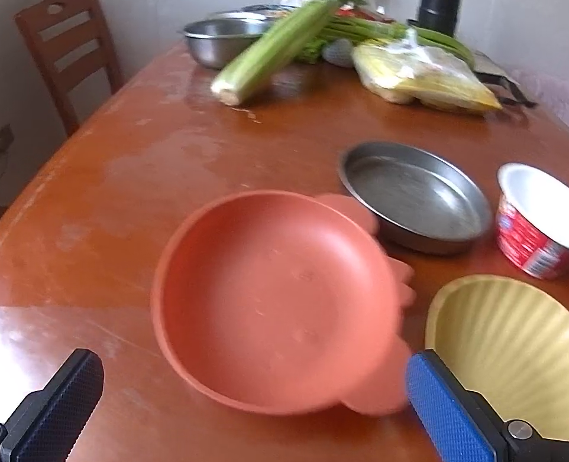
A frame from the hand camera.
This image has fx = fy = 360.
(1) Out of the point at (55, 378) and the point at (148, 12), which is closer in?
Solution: The point at (55, 378)
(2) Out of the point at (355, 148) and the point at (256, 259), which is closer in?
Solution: The point at (256, 259)
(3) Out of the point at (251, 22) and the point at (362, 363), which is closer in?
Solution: The point at (362, 363)
